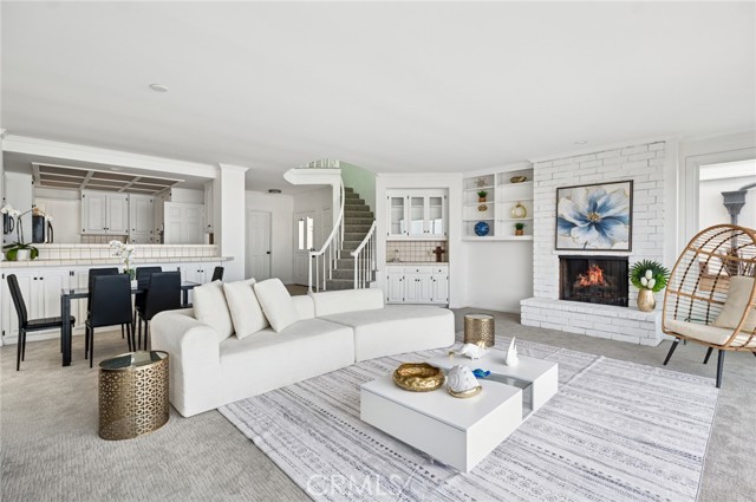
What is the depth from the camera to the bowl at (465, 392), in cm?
224.0
